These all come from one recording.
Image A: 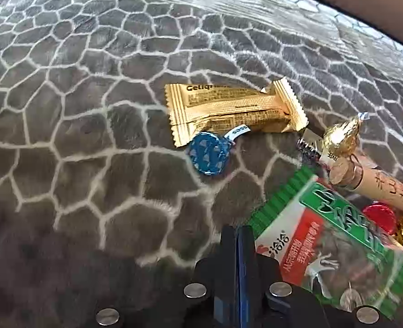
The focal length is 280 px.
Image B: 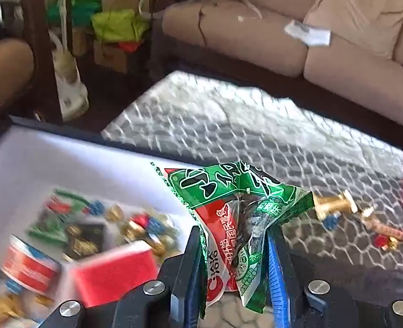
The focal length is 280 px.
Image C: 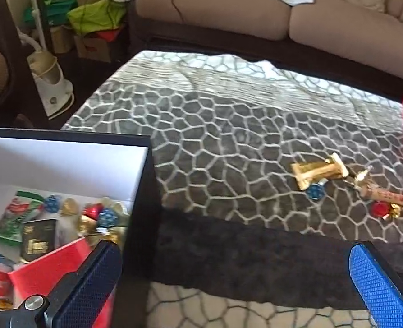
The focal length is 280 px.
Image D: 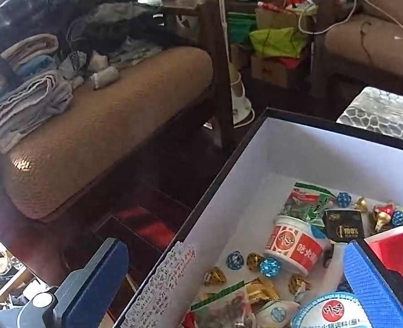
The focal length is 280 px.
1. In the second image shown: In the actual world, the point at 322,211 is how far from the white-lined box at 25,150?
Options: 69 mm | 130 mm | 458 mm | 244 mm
458 mm
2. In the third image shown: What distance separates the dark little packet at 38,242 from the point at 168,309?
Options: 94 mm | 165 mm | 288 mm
165 mm
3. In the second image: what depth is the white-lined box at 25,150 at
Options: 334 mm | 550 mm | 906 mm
334 mm
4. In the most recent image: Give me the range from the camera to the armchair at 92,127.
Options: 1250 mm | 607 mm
607 mm
